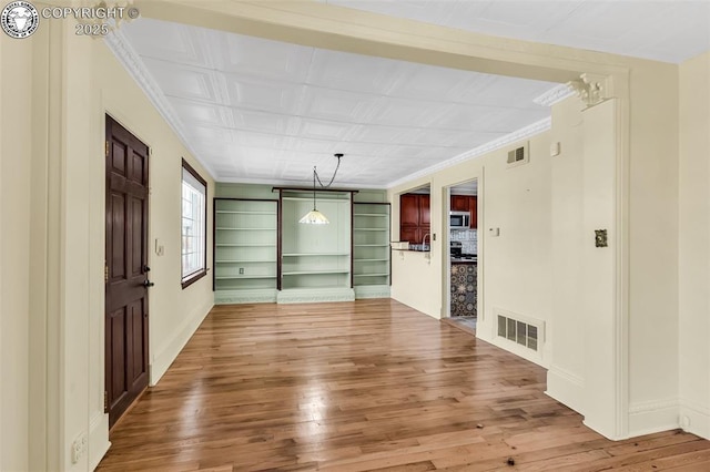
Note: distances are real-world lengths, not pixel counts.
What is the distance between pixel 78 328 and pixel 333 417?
5.70 ft

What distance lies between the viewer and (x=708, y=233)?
86.2 inches

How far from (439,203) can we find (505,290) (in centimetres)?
198

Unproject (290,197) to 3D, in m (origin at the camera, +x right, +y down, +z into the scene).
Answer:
(-1.43, -0.84, 7.25)

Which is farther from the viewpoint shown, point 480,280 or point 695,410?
point 480,280

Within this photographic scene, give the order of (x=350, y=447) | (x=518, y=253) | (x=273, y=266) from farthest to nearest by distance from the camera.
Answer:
(x=273, y=266) → (x=518, y=253) → (x=350, y=447)

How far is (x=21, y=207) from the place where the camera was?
53.5 inches

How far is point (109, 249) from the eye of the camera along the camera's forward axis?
7.11 ft

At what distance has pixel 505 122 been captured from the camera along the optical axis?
3.46 m

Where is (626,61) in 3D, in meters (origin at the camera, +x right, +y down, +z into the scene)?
(1.89, -1.22, 2.29)

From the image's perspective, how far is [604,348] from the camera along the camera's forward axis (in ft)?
7.45

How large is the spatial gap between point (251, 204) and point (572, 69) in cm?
609

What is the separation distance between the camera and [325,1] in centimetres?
172

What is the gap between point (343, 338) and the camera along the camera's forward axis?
448 centimetres

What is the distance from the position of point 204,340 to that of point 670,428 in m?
4.64

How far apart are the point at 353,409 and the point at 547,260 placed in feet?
7.90

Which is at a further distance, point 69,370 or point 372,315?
point 372,315

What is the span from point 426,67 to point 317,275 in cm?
570

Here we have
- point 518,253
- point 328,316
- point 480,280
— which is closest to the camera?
point 518,253

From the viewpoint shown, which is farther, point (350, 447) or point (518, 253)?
point (518, 253)

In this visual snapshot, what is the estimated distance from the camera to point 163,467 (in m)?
1.91

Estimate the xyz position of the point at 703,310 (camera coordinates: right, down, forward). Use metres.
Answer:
(2.36, 0.51, 2.22)

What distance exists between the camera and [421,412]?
2.55 metres
